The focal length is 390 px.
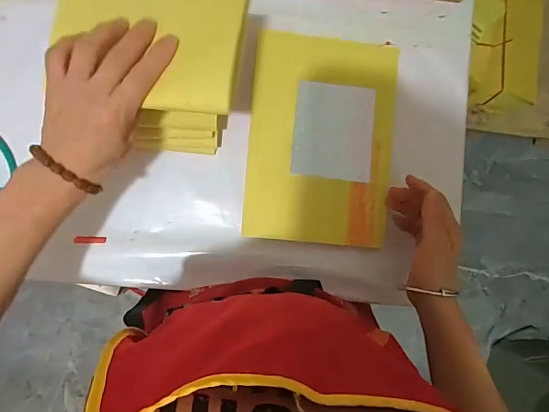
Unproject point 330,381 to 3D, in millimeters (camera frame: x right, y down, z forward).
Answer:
(29, 92, 204)

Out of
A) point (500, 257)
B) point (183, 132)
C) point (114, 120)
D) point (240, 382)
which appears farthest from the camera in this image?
point (500, 257)

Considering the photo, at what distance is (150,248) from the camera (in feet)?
1.419

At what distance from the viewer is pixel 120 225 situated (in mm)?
427

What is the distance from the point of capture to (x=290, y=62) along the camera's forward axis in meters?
0.419

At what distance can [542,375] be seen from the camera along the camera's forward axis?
1226mm

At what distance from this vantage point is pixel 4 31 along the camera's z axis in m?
0.429

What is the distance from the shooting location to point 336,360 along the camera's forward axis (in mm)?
229

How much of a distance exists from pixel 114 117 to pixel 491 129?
1.379m

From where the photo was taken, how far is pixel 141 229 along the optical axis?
1.415ft

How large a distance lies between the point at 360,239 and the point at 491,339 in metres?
1.289

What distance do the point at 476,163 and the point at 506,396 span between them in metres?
0.803

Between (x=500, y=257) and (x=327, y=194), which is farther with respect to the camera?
(x=500, y=257)

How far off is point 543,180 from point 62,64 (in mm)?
1566

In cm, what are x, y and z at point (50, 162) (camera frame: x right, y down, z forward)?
(-17.2, -3.3, 30.0)

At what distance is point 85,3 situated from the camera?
317mm

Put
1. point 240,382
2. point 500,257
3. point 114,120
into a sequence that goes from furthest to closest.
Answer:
1. point 500,257
2. point 114,120
3. point 240,382

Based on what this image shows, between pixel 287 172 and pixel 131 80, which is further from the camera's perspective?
pixel 287 172

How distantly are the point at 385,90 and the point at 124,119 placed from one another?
0.274m

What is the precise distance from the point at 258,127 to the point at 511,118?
1.233 meters

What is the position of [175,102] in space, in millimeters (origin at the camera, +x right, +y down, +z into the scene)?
(-91, -95, 357)

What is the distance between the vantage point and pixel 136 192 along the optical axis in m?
0.430

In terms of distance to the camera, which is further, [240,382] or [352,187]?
[352,187]
